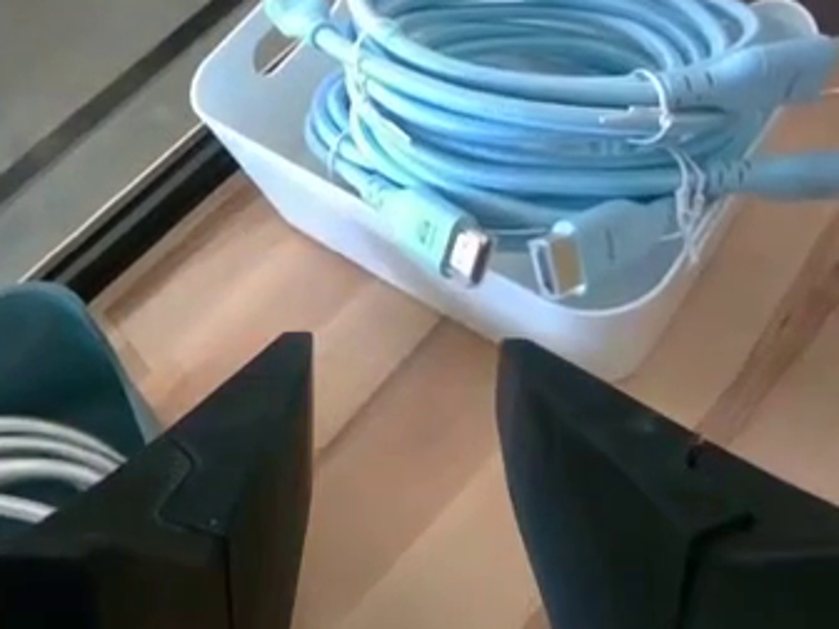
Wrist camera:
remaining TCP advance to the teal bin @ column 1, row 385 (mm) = 176
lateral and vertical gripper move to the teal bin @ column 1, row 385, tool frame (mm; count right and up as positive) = [-139, -108]
